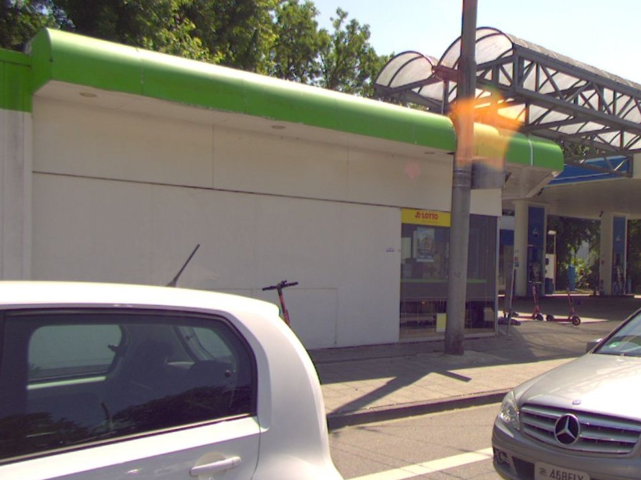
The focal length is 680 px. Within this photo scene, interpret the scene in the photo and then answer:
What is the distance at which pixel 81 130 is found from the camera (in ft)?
30.0

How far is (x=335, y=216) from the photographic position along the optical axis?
11.5 m

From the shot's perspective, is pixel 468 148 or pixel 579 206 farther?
pixel 579 206

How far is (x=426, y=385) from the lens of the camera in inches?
347

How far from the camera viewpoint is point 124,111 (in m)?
9.50

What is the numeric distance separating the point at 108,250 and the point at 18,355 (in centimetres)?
682

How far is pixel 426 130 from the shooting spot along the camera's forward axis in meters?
11.0

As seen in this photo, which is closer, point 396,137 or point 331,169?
point 396,137

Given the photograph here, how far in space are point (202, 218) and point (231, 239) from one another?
0.54m

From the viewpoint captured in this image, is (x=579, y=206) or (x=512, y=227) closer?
(x=579, y=206)

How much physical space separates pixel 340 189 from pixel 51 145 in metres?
4.47

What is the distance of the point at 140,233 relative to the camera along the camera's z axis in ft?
31.5

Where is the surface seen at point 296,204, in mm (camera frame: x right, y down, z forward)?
(-366, -551, 11012)

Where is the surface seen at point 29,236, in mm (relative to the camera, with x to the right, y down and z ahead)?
(-3538, -35, 8711)

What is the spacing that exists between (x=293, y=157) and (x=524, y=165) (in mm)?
4718

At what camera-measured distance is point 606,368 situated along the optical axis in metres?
4.57

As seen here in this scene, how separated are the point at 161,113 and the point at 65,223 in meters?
1.92

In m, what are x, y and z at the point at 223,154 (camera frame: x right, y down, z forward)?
(-1.40, -1.21, 10.29)

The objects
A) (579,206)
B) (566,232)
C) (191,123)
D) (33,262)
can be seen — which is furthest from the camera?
(566,232)

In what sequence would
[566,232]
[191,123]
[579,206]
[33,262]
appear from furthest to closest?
[566,232], [579,206], [191,123], [33,262]

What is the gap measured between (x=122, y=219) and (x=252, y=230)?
1.96m

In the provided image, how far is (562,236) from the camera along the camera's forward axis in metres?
49.9

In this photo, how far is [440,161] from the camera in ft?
41.9
